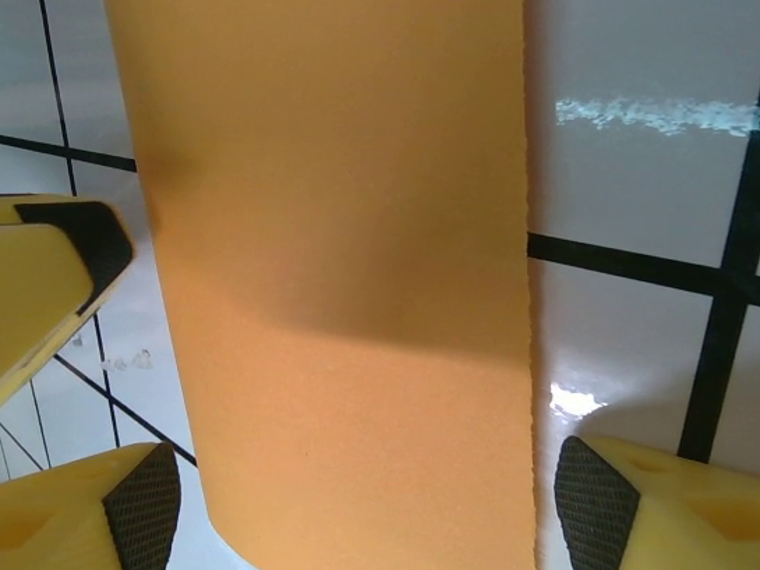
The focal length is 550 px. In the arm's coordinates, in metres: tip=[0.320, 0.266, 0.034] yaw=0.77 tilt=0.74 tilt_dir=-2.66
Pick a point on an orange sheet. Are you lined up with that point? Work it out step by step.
Orange sheet: pixel (322, 77)
Spot straight below the gripper: (440, 415)
Offset right in the picture ≈ -0.025 m
Offset up in the picture ≈ 0.065 m
Picture right, in the arm's axes = (cos(yaw), sin(yaw)) = (cos(0.77), sin(0.77)) = (0.718, 0.696)
Picture up, in the arm's axes = (-sin(yaw), cos(yaw)) = (-0.696, 0.718)
Move = offset right · picture right + offset up · picture up = -0.025 · (0.718, 0.696) + 0.065 · (-0.696, 0.718) = (-0.063, 0.029) m
Goal = tip + move = (0.320, 0.266) + (-0.063, 0.029) = (0.257, 0.295) m
Length of the move = √((-0.063)² + 0.029²) = 0.069 m
Lined up (within 0.02 m)? 0.069 ≥ 0.02, so no
